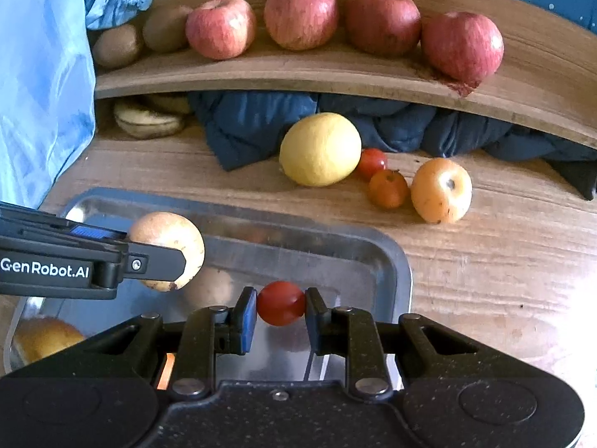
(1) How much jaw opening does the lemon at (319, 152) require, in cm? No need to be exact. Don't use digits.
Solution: Six centimetres
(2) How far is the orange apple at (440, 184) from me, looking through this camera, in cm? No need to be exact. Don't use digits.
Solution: Nineteen centimetres
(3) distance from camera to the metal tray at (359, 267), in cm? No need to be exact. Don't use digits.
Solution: Twenty-one centimetres
